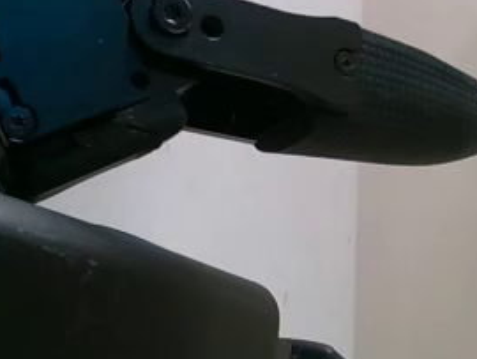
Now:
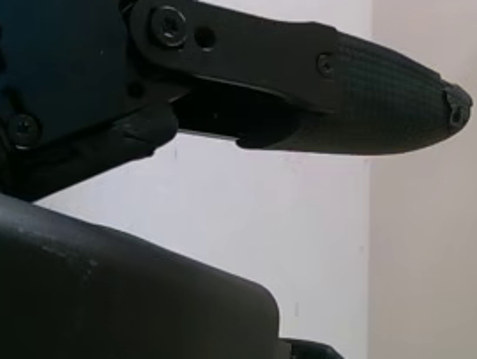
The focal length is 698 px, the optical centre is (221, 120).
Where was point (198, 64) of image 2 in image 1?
[205, 54]
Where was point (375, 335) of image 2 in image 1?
[362, 325]
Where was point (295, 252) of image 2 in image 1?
[285, 242]
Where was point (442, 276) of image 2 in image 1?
[429, 267]
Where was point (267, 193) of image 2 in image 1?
[257, 183]
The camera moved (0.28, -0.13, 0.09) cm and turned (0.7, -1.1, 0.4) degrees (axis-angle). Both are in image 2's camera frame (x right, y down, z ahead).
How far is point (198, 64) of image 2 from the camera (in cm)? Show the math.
In image 1: (205, 54)
Lens distortion: small
Corrected for the turn = (205, 54) rotated by (-0.7, 1.1, -0.4) degrees = (218, 63)
Parallax in x = 218 - 198 = 20 px
Pixels from centre = 218 - 221 = -3 px
Depth = (focal length * move right - pixels from centre * move ahead) / parallax = (698 * 0.28 - (-3) * 0.09) / 20 = (195.44 - (-0.27)) / 20 = 195.71 / 20 = 9.8 cm
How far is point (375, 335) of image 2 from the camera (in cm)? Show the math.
In image 1: (362, 325)
Lens distortion: small
Corrected for the turn = (362, 325) rotated by (-0.7, 1.1, -0.4) degrees = (378, 334)
Parallax in x = 378 - 375 = 3 px, too small to triangulate
Estimated depth ~ 69.3 cm
